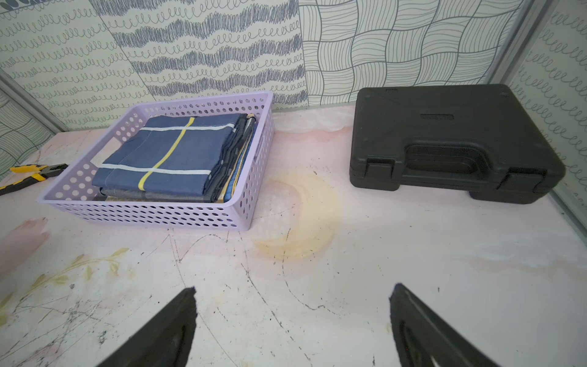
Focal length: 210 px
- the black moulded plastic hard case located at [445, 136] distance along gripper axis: 22.6 cm
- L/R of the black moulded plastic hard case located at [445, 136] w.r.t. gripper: right
